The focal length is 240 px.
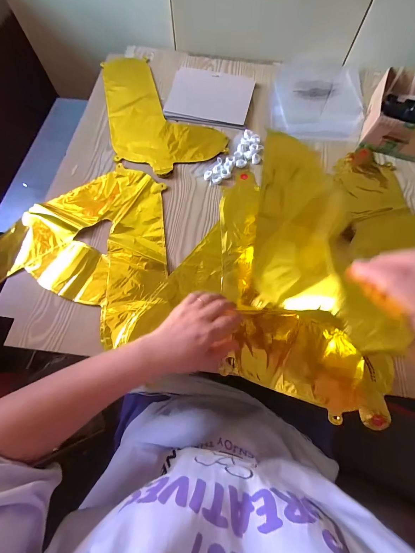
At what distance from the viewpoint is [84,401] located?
0.918 ft

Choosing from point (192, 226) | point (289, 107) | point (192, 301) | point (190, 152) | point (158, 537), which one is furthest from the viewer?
point (289, 107)

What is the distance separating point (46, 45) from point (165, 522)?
1253 millimetres

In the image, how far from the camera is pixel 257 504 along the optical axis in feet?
0.727

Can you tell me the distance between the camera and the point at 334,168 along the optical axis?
50.7 cm

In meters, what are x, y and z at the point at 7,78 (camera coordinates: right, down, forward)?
(-0.745, -0.740, 0.868)

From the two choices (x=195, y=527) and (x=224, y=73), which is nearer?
(x=195, y=527)

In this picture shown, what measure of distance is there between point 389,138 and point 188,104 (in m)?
0.461

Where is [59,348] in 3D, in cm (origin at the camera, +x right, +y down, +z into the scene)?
(-22.7, 11.0, 36.3)

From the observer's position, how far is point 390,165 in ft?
1.664

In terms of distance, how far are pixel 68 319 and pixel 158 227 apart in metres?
0.217

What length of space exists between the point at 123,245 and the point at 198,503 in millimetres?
365

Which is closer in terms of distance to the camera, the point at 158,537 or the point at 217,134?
the point at 158,537

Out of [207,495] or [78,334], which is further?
[78,334]

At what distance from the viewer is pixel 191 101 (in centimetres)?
58.1

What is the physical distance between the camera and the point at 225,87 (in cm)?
58.9

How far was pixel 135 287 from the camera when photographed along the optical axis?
0.399 m

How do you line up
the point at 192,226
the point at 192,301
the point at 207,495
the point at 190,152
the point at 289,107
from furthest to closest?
1. the point at 289,107
2. the point at 190,152
3. the point at 192,226
4. the point at 192,301
5. the point at 207,495

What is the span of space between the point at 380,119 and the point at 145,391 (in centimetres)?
74.2

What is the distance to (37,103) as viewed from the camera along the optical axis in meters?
0.989

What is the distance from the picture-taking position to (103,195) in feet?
1.548

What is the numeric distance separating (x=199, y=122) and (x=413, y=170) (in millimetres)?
487

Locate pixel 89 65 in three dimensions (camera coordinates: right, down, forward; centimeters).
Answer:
(-44.9, -80.2, 88.1)
